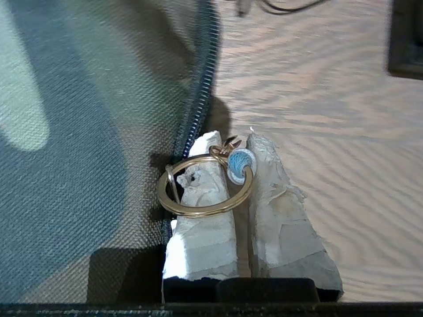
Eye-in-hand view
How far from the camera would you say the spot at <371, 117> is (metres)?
0.311 metres
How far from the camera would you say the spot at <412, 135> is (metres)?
0.313 metres
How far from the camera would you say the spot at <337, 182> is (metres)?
0.305 metres
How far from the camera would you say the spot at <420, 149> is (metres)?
0.313 metres
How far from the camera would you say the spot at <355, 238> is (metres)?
0.304 metres
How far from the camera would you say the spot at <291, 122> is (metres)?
0.304 metres
